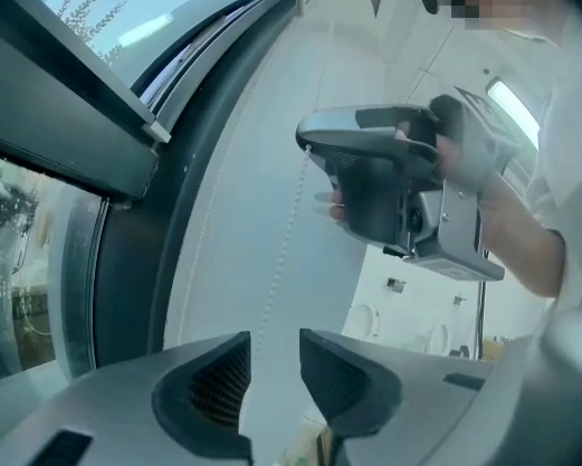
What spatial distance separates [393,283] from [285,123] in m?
1.888

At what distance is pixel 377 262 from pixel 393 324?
2.356 ft

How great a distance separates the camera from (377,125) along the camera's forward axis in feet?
0.329

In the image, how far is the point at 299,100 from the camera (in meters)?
0.232

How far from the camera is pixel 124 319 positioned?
5.68 inches

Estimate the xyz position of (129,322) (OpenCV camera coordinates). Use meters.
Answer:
(-0.212, 0.114, 0.145)

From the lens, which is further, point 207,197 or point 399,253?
point 207,197

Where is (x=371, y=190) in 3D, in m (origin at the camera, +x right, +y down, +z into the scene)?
(0.066, -0.035, 0.133)

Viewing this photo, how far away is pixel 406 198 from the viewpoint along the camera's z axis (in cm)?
12.8

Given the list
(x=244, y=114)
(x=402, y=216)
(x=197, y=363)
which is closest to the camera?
(x=197, y=363)

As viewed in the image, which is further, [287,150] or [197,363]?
[287,150]

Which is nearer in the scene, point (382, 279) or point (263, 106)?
point (263, 106)

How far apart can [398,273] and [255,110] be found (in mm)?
1965

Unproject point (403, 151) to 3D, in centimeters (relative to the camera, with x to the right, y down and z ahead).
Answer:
(7.6, -5.6, 10.0)

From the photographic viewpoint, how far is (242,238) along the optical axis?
209 millimetres

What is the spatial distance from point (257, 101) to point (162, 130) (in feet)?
0.497

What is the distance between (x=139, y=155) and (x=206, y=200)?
10.0cm

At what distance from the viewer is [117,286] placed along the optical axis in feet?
0.489

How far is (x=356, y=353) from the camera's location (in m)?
0.065

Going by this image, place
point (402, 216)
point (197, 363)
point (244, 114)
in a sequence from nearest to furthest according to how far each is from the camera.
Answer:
point (197, 363) < point (402, 216) < point (244, 114)

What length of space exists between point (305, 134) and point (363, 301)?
1.808m

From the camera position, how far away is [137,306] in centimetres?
15.0

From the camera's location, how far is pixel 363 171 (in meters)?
0.130
